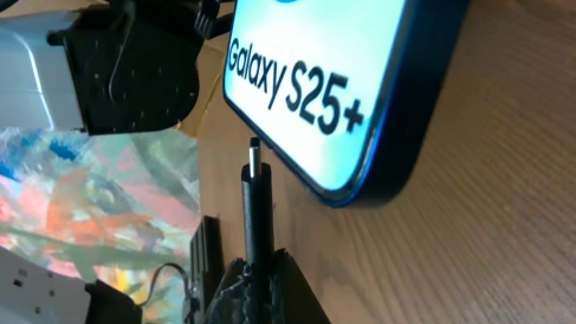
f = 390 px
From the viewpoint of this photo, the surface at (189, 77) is 8 inches away.
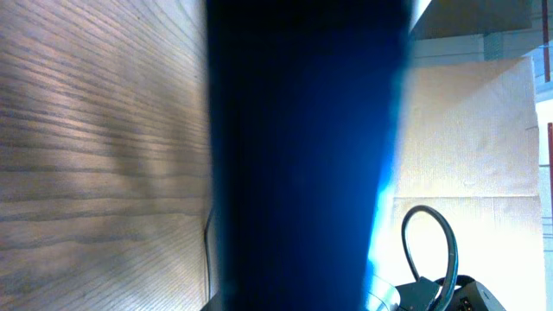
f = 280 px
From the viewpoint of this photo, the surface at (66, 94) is 7 inches away.
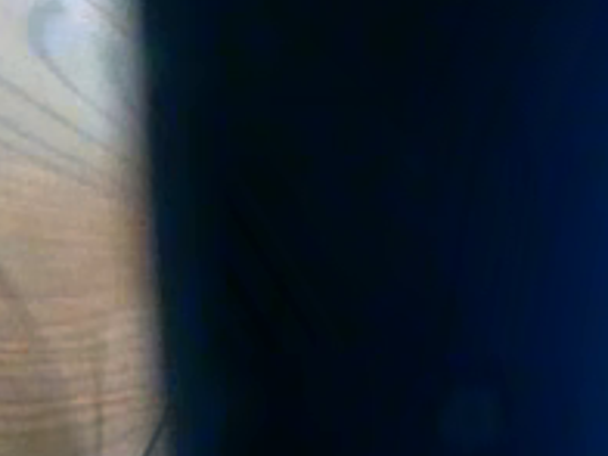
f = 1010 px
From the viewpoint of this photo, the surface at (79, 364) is 18 inches away.
